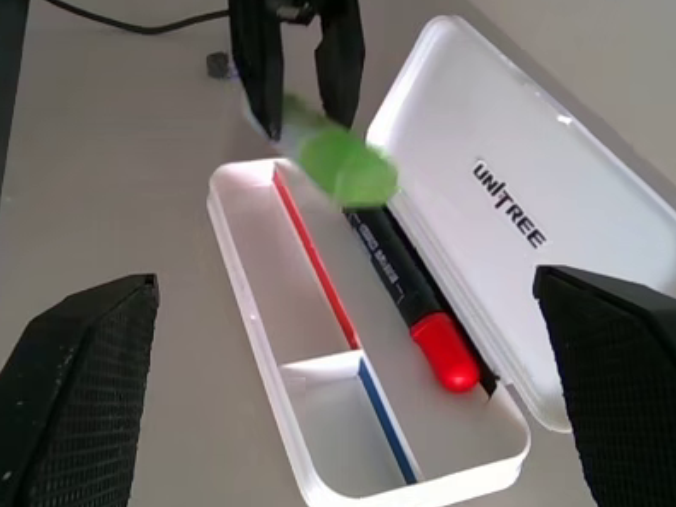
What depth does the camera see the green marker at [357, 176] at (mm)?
271 mm

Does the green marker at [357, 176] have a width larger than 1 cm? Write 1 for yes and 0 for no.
1

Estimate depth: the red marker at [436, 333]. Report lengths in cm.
28.3 cm

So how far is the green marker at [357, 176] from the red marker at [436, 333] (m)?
0.074 m

